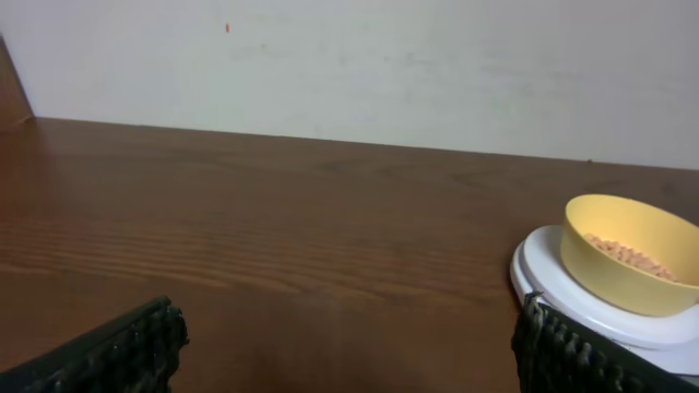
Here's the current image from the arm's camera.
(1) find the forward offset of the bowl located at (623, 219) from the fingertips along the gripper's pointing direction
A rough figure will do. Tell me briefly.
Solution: Looks like 9 inches.
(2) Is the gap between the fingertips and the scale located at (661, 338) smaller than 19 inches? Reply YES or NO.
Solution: YES
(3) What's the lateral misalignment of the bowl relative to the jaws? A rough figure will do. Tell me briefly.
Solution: My estimate is 10 inches right.
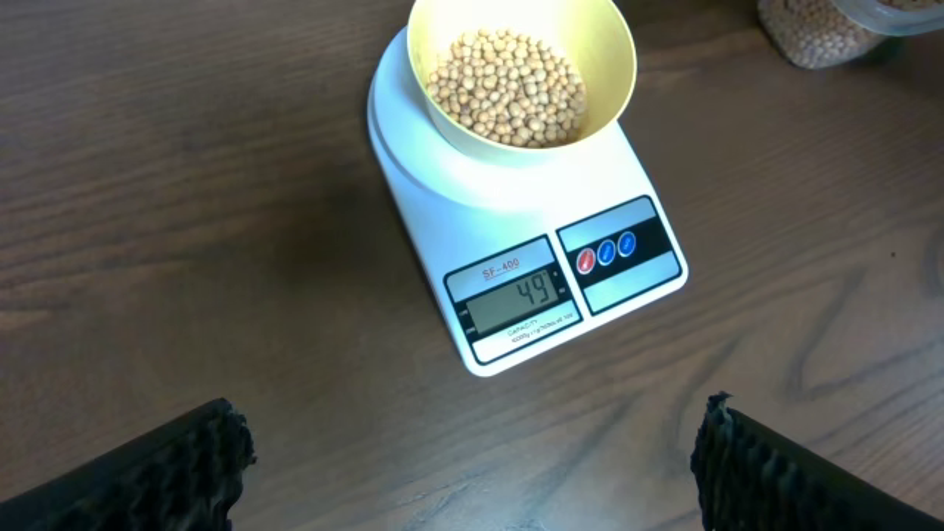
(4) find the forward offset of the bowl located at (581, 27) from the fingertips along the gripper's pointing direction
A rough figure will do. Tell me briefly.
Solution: Looks like 9 inches.
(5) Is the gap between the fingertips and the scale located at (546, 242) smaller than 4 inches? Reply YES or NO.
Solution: NO
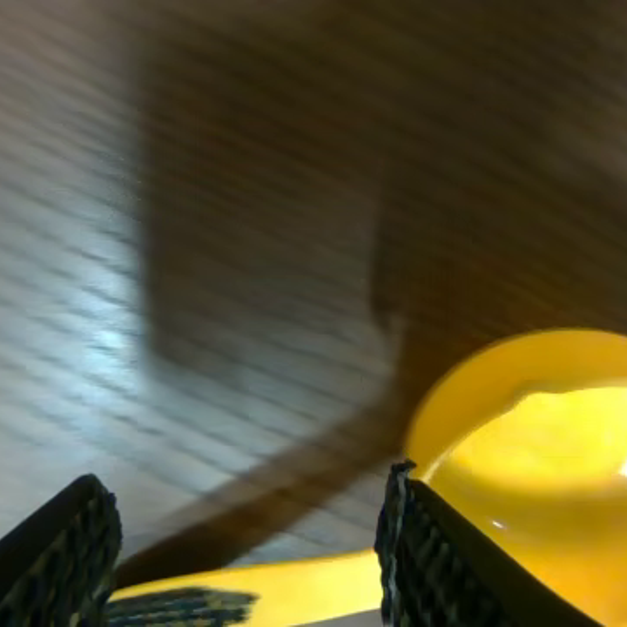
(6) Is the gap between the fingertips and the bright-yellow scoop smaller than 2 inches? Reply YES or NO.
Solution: NO
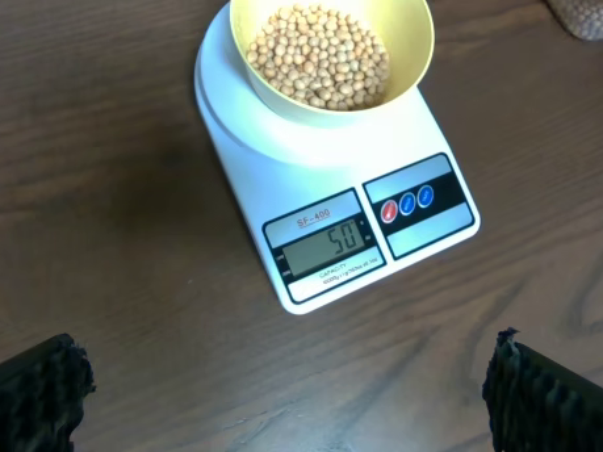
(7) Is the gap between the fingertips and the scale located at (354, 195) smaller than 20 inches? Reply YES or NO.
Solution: YES
